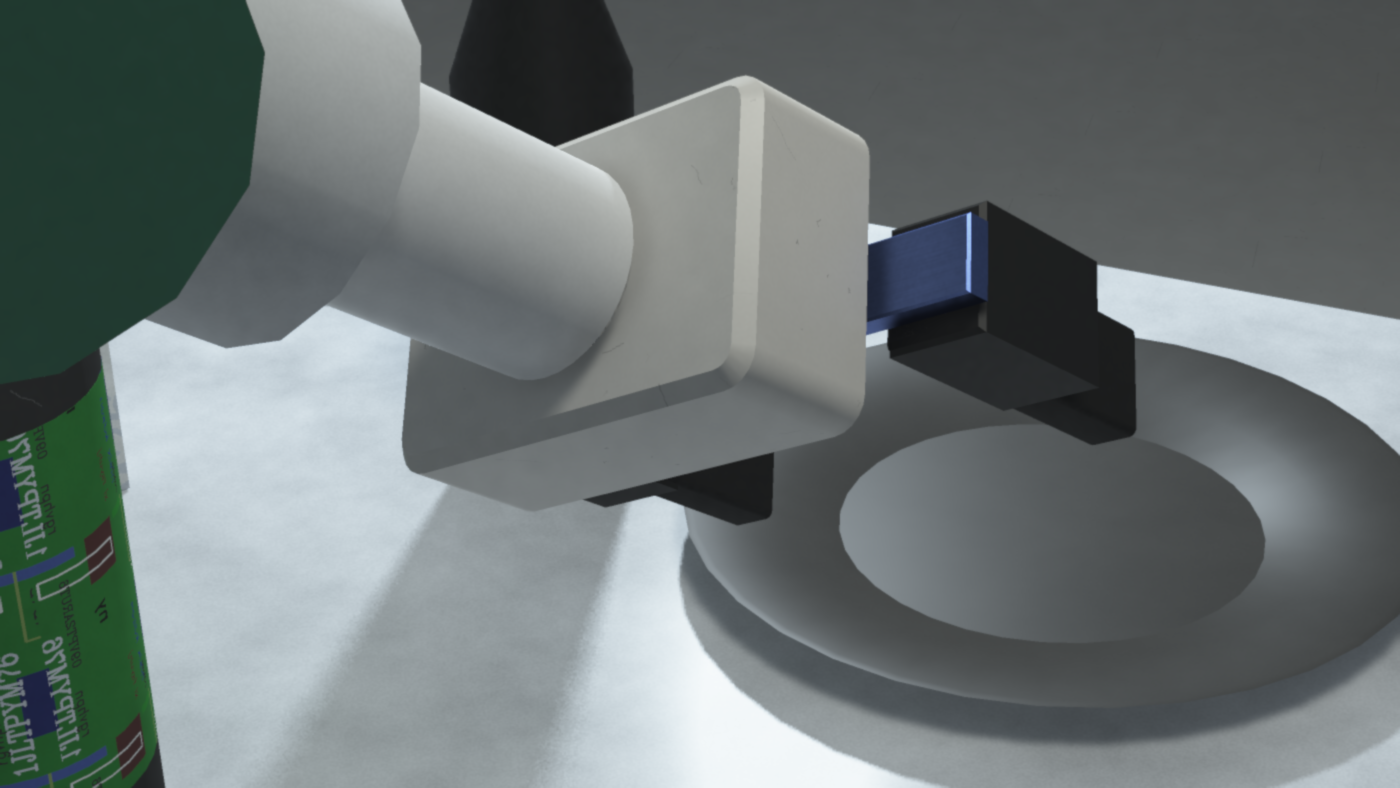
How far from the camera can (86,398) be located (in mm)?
583

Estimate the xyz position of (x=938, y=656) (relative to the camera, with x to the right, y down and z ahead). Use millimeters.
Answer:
(70, 77, 723)

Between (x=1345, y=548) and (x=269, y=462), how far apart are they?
0.364 m

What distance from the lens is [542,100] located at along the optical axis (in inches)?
30.52

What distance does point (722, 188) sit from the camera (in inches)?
16.81

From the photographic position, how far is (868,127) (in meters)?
3.058

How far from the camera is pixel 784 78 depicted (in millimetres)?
3214

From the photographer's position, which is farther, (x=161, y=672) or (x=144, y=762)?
(x=161, y=672)

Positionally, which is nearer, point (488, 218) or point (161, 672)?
point (488, 218)

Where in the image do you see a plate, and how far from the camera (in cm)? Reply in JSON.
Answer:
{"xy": [1078, 539], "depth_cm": 79.5}

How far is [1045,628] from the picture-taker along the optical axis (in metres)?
0.749

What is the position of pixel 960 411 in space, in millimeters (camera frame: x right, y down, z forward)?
(92, 6, 867)

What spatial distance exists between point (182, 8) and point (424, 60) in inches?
118.72

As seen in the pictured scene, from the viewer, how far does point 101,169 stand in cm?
33.2

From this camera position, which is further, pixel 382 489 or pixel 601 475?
pixel 382 489

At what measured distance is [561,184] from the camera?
1.394 feet

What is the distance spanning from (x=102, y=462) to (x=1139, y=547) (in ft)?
1.140

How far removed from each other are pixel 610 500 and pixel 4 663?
161 millimetres
